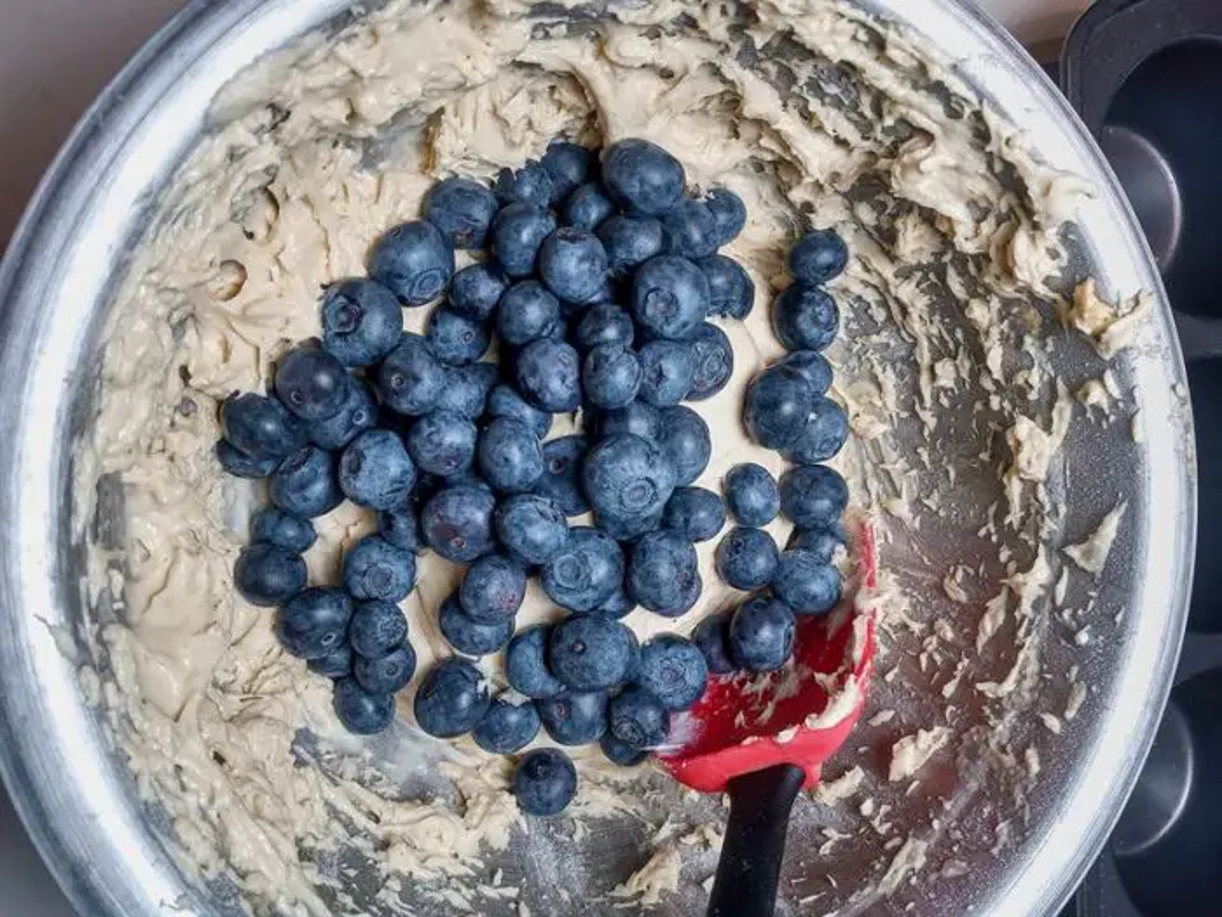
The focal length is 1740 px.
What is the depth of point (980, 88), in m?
0.287
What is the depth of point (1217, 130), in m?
0.359
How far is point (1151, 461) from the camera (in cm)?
29.7
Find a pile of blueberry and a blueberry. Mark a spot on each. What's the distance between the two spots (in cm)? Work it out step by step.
Pile of blueberry: pixel (515, 491), depth ≈ 31.8 cm
Blueberry: pixel (627, 477), depth ≈ 31.3 cm
Offset in the image plane ≈ 2.1 cm
Depth offset = 31.8 - 31.3 = 0.5 cm
Total distance = √(offset in the image plane² + depth offset²) = √(2.1² + 0.5²) = 2.2 cm
